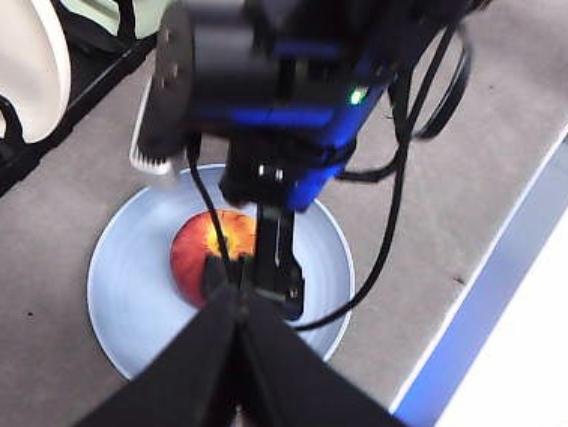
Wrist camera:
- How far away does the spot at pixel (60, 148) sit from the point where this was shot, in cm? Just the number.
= 59.9
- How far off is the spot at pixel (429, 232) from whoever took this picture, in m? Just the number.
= 0.564
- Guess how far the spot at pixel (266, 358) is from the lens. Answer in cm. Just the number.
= 10.0
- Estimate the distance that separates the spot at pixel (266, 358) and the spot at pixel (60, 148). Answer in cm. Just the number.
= 54.2
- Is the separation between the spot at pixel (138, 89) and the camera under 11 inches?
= no
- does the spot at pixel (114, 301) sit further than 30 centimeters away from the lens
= yes
